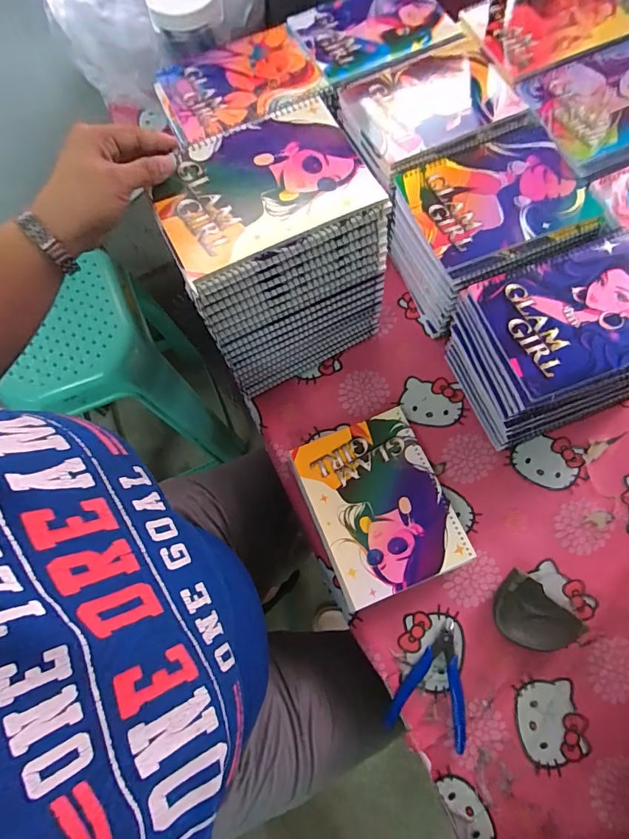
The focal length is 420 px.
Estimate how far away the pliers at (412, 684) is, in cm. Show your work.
Opposite edges: (450, 625), (459, 754)
Physical span across the view ≈ 14.2 cm
Span in pixels = √((459 - 450)² + (754 - 625)²) = 129 px
Distance = focal length · physical span / span in pixels = 420 · 14.2 / 129 = 46.2 cm
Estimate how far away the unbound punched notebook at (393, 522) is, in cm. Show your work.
Opposite edges: (342, 426), (413, 586)
Physical span across the view ≈ 20.9 cm
Span in pixels = √((413 - 342)² + (586 - 426)²) = 175 px
Distance = focal length · physical span / span in pixels = 420 · 20.9 / 175 = 50.2 cm
